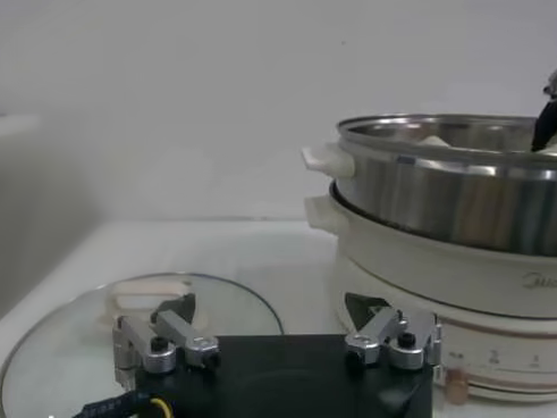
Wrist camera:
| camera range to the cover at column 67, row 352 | 14.7 inches |
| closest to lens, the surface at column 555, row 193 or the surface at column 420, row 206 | the surface at column 555, row 193 |
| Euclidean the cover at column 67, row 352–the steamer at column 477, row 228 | 15.9 inches |
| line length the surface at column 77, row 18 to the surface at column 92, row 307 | 19.1 inches |
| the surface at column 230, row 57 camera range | 25.3 inches |
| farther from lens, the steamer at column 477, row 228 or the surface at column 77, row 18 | the surface at column 77, row 18 |
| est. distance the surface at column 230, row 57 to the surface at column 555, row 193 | 20.9 inches |
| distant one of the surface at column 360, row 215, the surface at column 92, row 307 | the surface at column 92, row 307 |
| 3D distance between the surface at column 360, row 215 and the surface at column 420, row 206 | 2.4 inches |
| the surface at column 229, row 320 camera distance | 17.2 inches |
